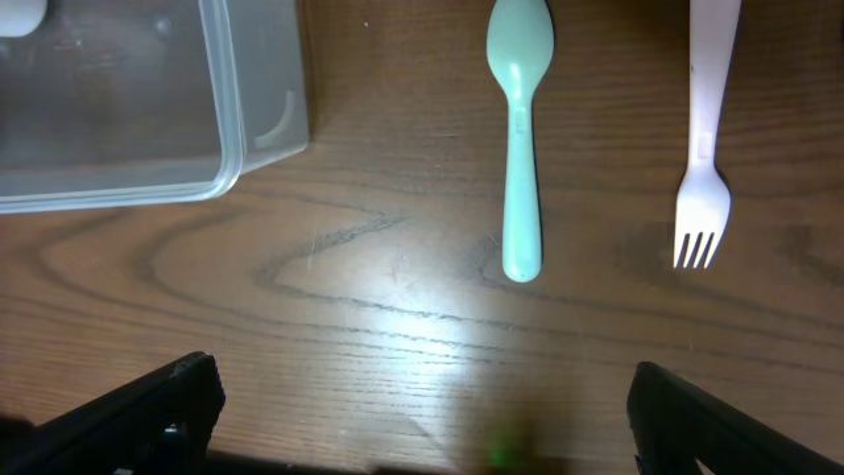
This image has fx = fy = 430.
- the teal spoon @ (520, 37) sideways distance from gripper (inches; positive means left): -2.0
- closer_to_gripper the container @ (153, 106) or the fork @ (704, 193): fork
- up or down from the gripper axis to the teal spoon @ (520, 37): up
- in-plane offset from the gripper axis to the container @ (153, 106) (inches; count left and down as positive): (6.6, -1.3)
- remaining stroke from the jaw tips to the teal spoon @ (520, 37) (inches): 6.4
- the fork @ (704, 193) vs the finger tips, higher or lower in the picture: higher
